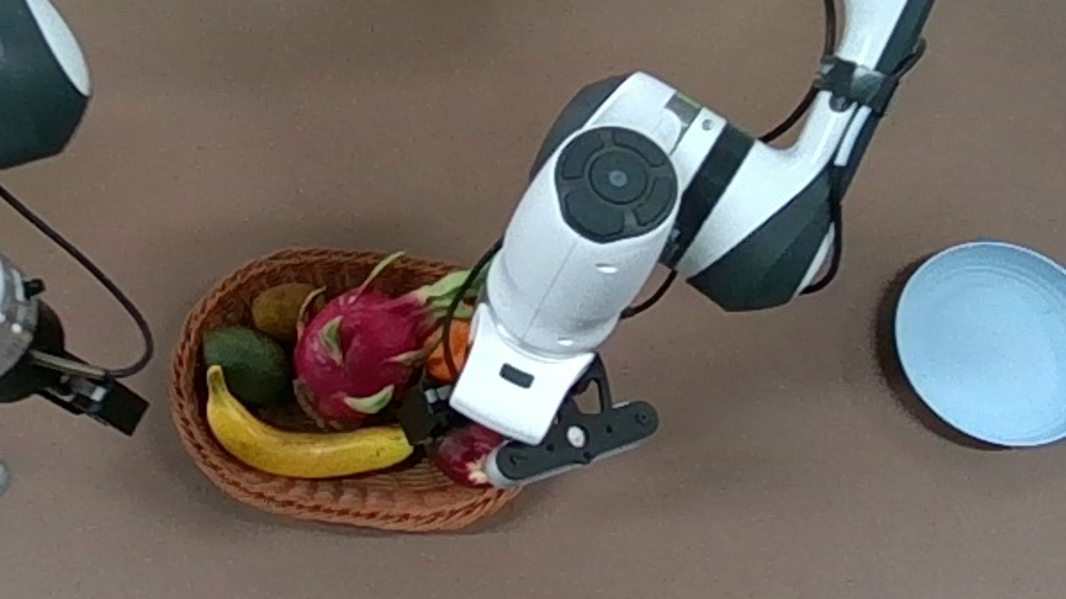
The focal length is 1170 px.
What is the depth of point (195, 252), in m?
1.16
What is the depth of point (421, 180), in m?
1.18
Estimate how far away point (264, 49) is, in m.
1.24
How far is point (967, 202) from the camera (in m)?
1.17
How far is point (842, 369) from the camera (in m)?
1.11
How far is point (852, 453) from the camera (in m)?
1.08
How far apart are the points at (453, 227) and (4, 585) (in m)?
0.53
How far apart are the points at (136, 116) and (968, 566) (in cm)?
90.3
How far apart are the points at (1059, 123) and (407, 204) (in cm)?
67.0
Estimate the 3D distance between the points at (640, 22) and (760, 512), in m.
0.52
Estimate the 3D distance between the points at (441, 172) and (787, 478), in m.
0.44
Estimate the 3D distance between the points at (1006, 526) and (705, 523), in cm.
26.8
